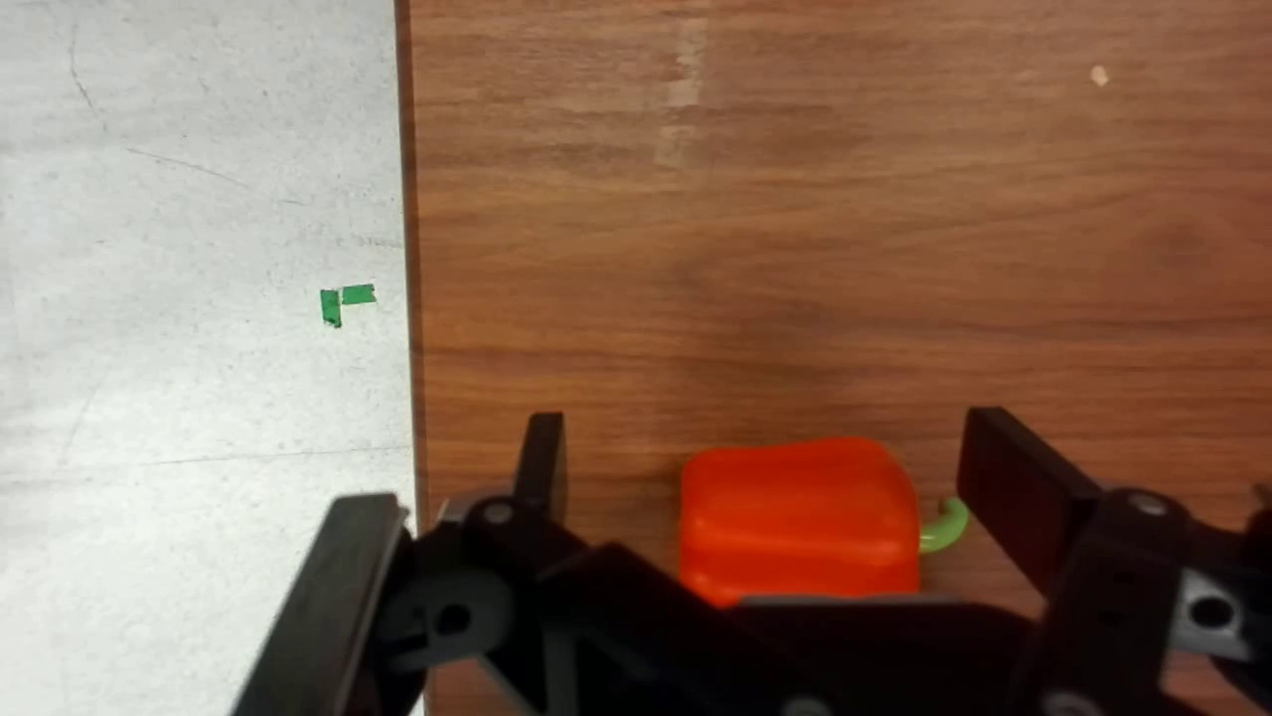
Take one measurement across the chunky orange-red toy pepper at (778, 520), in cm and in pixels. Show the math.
Actual size ≈ 5.7 cm
Endpoints: (679, 527), (920, 512)
Apparent size = sqrt((920 - 679)^2 + (527 - 512)^2) = 241 px
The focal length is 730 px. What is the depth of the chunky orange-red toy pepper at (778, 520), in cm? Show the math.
Depth = focal length * actual size / apparent size = 730 * 5.7 / 241 = 17.3 cm
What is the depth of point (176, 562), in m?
0.947
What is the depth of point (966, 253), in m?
0.203
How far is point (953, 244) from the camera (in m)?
0.203
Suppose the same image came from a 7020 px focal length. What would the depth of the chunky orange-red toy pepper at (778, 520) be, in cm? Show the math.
Depth = focal length * actual size / apparent size = 7020 * 5.7 / 241 = 166.0 cm
